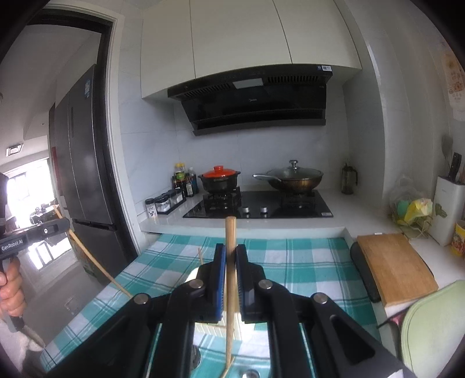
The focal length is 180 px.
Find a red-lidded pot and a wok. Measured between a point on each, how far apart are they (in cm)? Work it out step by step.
Red-lidded pot: pixel (220, 180), depth: about 97.1 cm
Wok: pixel (298, 180), depth: about 79.7 cm
Gap across the image: about 37.3 cm
Depth gap = 97.1 - 79.7 = 17.4 cm
Total distance = sqrt(gap across the image^2 + depth gap^2) = sqrt(37.3^2 + 17.4^2) = 41.2 cm
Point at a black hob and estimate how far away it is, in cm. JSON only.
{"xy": [309, 208], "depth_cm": 84.9}
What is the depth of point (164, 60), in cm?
76.0
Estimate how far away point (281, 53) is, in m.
0.62
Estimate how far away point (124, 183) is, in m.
0.81
